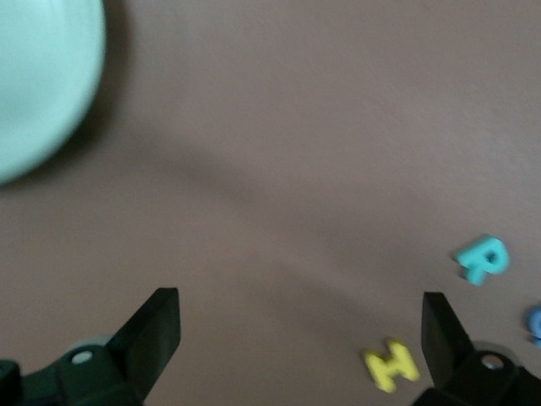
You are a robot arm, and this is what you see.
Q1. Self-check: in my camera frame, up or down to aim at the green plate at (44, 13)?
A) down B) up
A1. B

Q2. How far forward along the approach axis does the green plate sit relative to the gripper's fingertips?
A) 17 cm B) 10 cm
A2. B

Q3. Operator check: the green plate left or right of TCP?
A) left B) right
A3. A

